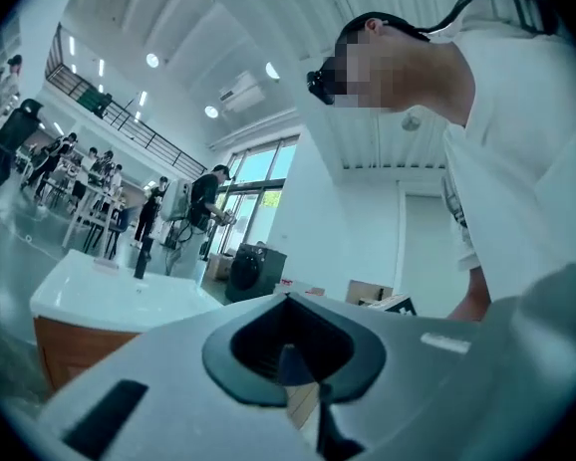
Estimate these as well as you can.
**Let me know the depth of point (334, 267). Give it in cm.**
234.9 cm

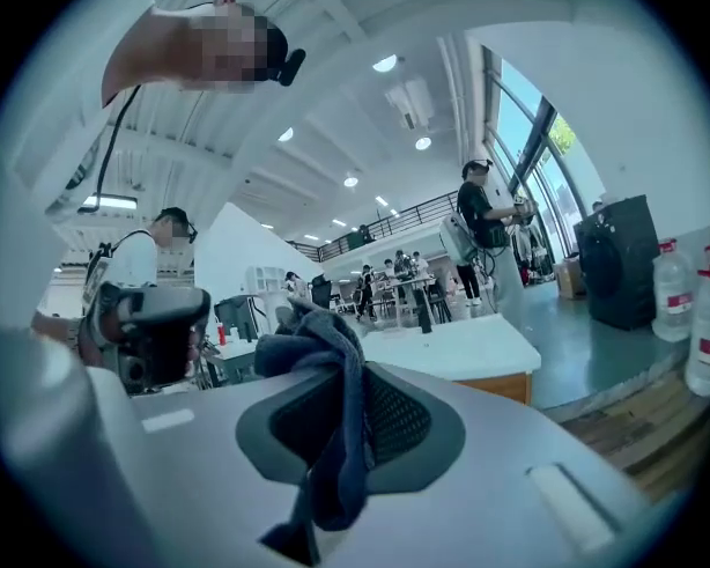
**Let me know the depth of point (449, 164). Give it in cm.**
536.2 cm

